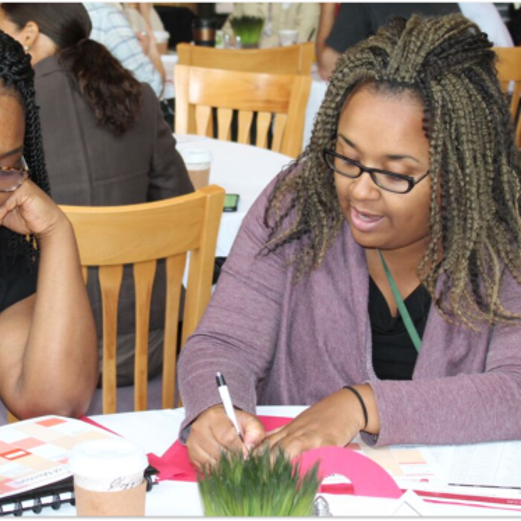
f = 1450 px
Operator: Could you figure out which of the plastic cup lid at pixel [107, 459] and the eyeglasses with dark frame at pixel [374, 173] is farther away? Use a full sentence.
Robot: Of the plastic cup lid at pixel [107, 459] and the eyeglasses with dark frame at pixel [374, 173], the one with the larger depth is the eyeglasses with dark frame.
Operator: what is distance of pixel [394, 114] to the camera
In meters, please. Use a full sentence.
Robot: Pixel [394, 114] has a depth from the camera of 1.966 meters.
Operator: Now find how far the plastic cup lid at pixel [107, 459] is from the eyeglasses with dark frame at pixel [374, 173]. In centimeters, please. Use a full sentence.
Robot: A string stretched from the eyeglasses with dark frame at pixel [374, 173] to the plastic cup lid at pixel [107, 459] would measure 65.9 centimeters.
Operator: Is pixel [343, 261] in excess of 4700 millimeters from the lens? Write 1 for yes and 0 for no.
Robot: 0
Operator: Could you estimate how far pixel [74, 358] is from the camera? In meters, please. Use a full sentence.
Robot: Pixel [74, 358] appears at a camera distance of 2.079 meters.
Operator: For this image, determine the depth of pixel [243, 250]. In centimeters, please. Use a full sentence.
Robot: From the viewpoint of this photo, pixel [243, 250] is 218.1 centimeters away.
